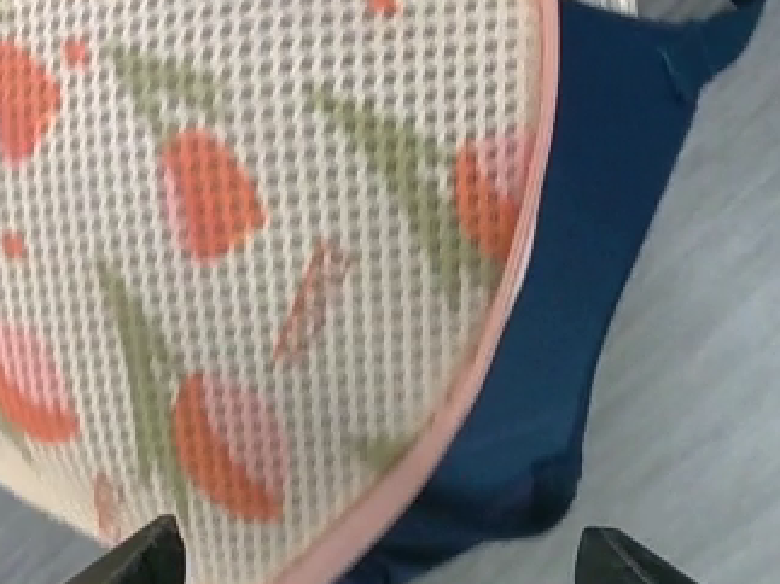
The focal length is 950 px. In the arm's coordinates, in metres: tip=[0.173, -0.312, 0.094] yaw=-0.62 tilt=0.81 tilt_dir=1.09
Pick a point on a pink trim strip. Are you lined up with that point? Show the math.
Pink trim strip: pixel (363, 524)
Where the gripper would land, going straight down: (405, 521)
Error right in the picture ≈ -0.007 m
Error up in the picture ≈ -0.002 m
Picture right, in the arm's axes = (cos(yaw), sin(yaw)) = (cos(-0.62), sin(-0.62)) = (0.814, -0.581)
Picture up, in the arm's axes = (-sin(yaw), cos(yaw)) = (0.581, 0.814)
Move = error right · picture right + error up · picture up = -0.007 · (0.814, -0.581) + (-0.002) · (0.581, 0.814) = (-0.007, 0.002) m
New position = tip + move = (0.173, -0.312) + (-0.007, 0.002) = (0.166, -0.310) m
Length of the move = √((-0.007)² + 0.002²) = 0.007 m
Lined up (within 0.02 m)? 0.007 < 0.02, so yes
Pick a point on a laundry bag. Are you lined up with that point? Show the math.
Laundry bag: pixel (179, 158)
Where the gripper would land, going straight down: (405, 521)
Error right in the picture ≈ -0.039 m
Error up in the picture ≈ 0.063 m
Picture right, in the arm's axes = (cos(yaw), sin(yaw)) = (cos(-0.62), sin(-0.62)) = (0.814, -0.581)
Picture up, in the arm's axes = (-sin(yaw), cos(yaw)) = (0.581, 0.814)
Move = error right · picture right + error up · picture up = -0.039 · (0.814, -0.581) + 0.063 · (0.581, 0.814) = (0.005, 0.074) m
New position = tip + move = (0.173, -0.312) + (0.005, 0.074) = (0.178, -0.238) m
Length of the move = √(0.005² + 0.074²) = 0.074 m
Lined up (within 0.02 m)? 0.074 ≥ 0.02, so no
